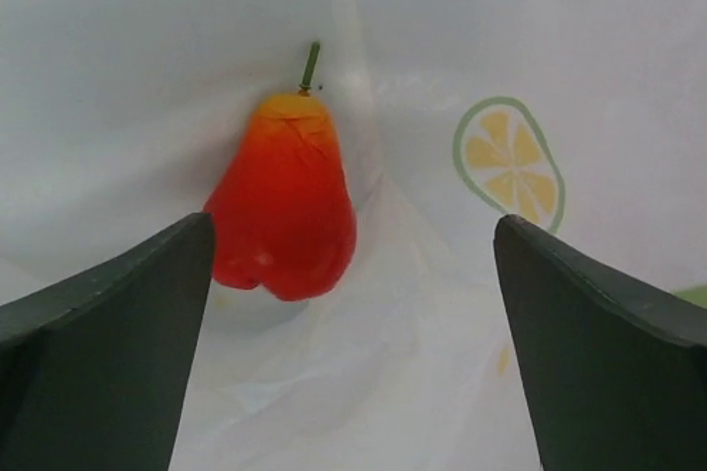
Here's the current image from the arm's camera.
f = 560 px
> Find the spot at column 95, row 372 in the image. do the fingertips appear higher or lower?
higher
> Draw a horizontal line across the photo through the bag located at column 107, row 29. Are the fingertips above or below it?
below
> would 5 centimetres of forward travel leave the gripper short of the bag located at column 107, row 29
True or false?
true
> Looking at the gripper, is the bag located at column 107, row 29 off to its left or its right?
left
